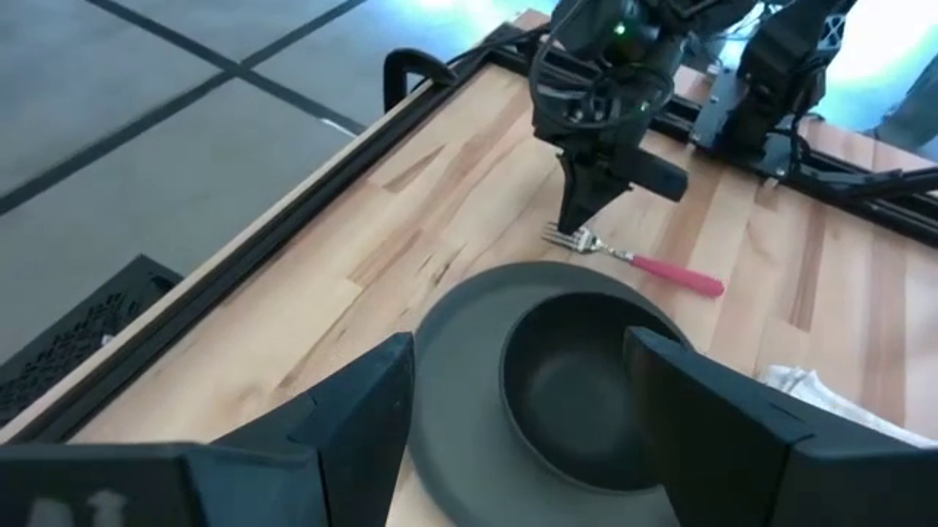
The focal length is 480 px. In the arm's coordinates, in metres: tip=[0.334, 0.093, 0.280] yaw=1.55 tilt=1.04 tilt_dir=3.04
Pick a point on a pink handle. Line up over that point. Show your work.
Pink handle: pixel (705, 284)
Where the gripper would land: below the image
Gap right in the image ≈ 0.267 m
Gap up in the image ≈ 0.245 m
Image right, in the arm's axes = (cos(yaw), sin(yaw)) = (cos(1.55), sin(1.55)) = (0.021, 1.000)
Image up, in the arm's axes = (-sin(yaw), cos(yaw)) = (-1.000, 0.021)
Move = gap right × image right + gap up × image up = 0.267 × (0.021, 1.000) + 0.245 × (-1.000, 0.021) = (-0.239, 0.272) m
New position = tip + move = (0.334, 0.093) + (-0.239, 0.272) = (0.095, 0.365) m
Distance to move = √((-0.239)² + 0.272²) = 0.362 m
Lined up to begin with (within 0.02 m)? 0.362 ≥ 0.02, so no
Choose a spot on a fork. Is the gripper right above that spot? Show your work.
Fork: pixel (581, 242)
Where the gripper would land: below the image
Gap right in the image ≈ 0.139 m
Gap up in the image ≈ 0.289 m
Image right, in the arm's axes = (cos(yaw), sin(yaw)) = (cos(1.55), sin(1.55)) = (0.021, 1.000)
Image up, in the arm's axes = (-sin(yaw), cos(yaw)) = (-1.000, 0.021)
Move = gap right × image right + gap up × image up = 0.139 × (0.021, 1.000) + 0.289 × (-1.000, 0.021) = (-0.286, 0.145) m
New position = tip + move = (0.334, 0.093) + (-0.286, 0.145) = (0.048, 0.238) m
Distance to move = √((-0.286)² + 0.145²) = 0.321 m
Lined up (within 0.02 m)? 0.321 ≥ 0.02, so no
